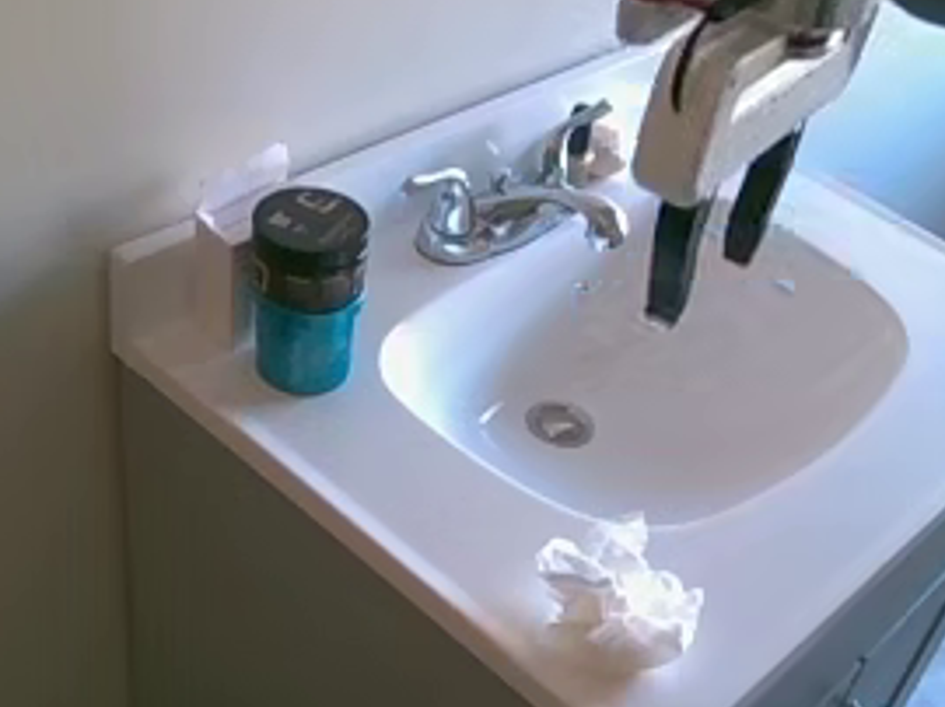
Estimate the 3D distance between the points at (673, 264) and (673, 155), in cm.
9.8
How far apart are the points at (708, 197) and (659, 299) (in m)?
0.08
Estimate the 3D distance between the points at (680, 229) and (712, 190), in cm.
2.8
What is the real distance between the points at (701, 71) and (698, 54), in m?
0.01
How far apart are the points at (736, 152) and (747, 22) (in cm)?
6.5
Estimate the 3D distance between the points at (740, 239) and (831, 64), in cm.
11.9
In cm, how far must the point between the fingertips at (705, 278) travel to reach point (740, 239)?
4.0
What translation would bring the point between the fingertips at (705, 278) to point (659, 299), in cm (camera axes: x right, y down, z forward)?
-3.2, 1.6, -3.4
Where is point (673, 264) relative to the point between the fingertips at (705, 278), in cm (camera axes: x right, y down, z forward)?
-2.8, 0.0, -5.8
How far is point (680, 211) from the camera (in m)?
0.73
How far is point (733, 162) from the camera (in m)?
0.70
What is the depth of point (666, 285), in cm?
76.8
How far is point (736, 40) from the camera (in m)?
0.66
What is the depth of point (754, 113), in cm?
69.4
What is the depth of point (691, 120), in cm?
65.4
